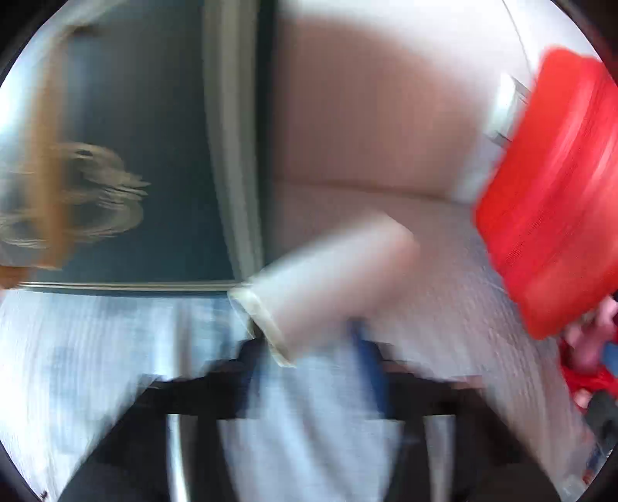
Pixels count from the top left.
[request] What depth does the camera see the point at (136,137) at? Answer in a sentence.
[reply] Its depth is about 65mm.
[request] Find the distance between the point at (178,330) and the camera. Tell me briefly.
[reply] 126mm from the camera.
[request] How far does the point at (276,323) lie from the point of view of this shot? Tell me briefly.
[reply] Roughly 97mm from the viewpoint.
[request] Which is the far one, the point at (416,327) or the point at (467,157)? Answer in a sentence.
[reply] My answer is the point at (467,157).
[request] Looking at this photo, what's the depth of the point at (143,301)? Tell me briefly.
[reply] Depth: 133mm.
